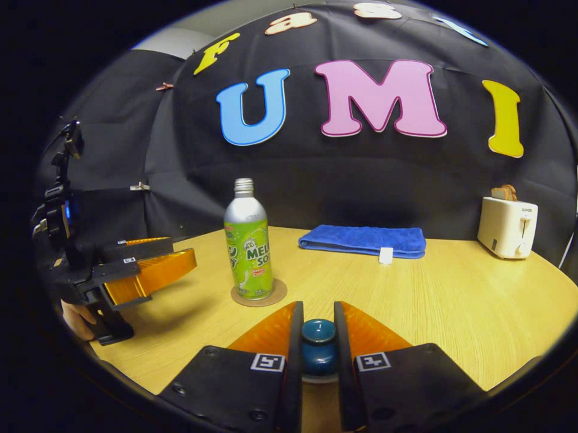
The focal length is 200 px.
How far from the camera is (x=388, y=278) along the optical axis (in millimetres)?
329

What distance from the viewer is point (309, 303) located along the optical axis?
27.5 cm

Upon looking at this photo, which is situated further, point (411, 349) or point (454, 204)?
point (454, 204)

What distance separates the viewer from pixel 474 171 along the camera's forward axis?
1.207 feet

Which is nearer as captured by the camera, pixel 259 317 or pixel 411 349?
pixel 411 349

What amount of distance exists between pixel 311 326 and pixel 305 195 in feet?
2.00

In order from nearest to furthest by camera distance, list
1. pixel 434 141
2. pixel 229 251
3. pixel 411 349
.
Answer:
1. pixel 411 349
2. pixel 229 251
3. pixel 434 141

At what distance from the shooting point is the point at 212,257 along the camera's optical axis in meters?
0.52

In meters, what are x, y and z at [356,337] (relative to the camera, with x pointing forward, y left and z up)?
(0.081, -0.034, -0.076)

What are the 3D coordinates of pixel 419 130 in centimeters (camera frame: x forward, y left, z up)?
(41.5, -36.8, 29.6)

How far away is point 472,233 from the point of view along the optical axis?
435 mm

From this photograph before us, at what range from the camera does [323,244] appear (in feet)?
1.84

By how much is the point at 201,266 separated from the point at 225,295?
0.617 ft

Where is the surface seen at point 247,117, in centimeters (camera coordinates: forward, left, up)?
(64.2, 17.5, 42.9)

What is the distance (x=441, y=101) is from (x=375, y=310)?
64.3 centimetres

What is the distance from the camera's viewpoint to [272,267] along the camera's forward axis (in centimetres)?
43.4

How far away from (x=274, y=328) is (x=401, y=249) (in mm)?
457

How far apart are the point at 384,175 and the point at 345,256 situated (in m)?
0.31

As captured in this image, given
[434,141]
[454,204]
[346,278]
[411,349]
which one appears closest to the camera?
[411,349]

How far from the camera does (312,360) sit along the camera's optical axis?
7.9 cm

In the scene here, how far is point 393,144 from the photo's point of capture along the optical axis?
1.570ft

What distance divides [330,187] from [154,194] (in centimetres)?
72.8

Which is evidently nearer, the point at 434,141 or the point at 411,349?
the point at 411,349
